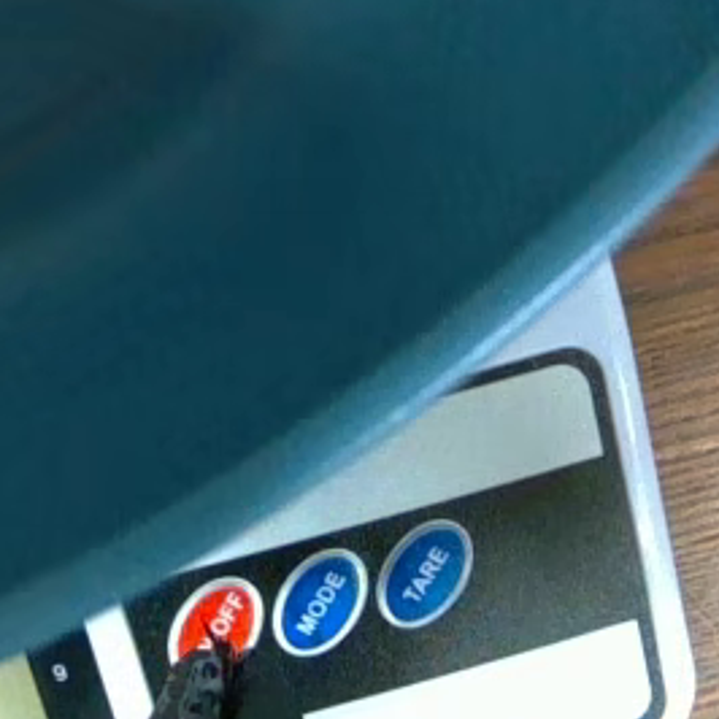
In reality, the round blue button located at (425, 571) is 1.1 cm wide.
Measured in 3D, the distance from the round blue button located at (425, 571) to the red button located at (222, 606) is 2.7 cm.
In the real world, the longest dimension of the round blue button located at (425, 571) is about 1.6 cm.
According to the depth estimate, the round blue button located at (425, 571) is 11.7 cm from the camera.
